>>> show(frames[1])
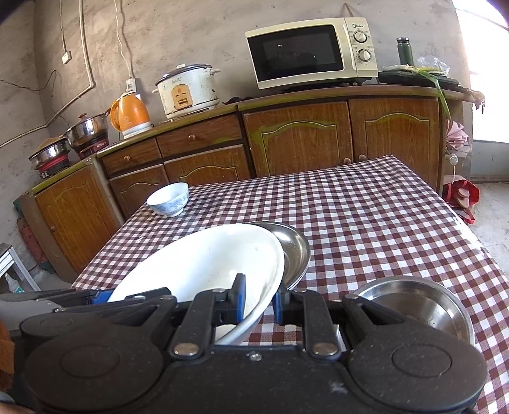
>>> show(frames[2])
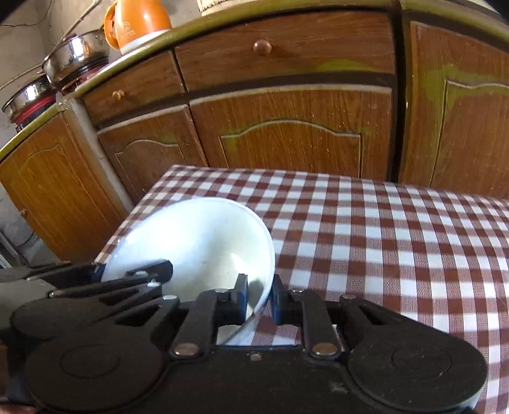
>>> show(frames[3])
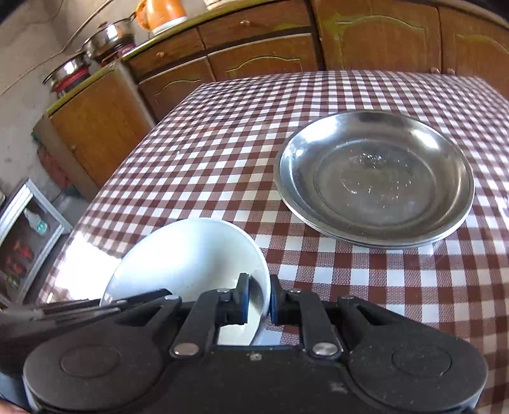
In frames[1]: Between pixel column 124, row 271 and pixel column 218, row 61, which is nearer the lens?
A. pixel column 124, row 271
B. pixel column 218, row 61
A. pixel column 124, row 271
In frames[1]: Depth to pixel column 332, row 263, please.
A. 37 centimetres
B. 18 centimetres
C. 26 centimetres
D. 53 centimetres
A. 37 centimetres
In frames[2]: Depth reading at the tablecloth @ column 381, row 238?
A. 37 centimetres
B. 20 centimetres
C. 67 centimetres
B. 20 centimetres
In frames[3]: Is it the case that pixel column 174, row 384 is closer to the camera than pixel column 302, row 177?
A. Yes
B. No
A. Yes
